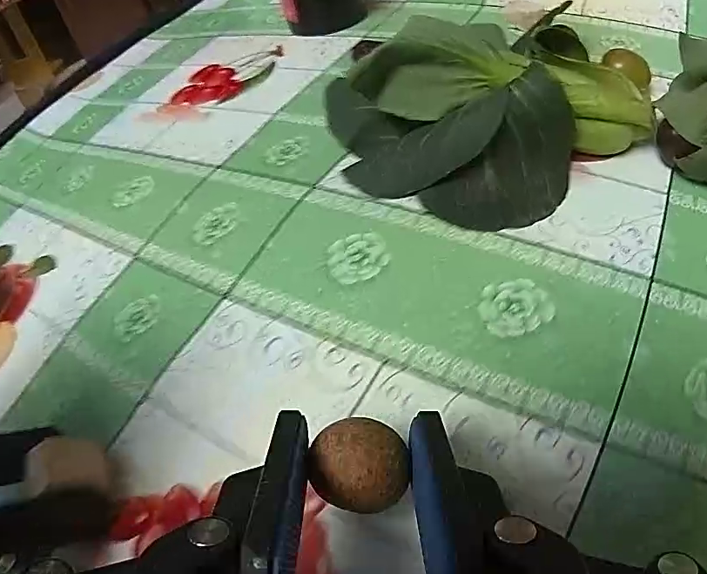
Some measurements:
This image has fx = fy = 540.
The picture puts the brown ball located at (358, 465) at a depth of 109mm.
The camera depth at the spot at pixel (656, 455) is 119mm.
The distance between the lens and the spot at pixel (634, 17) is 267mm.
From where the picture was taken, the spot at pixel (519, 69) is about 191mm away.
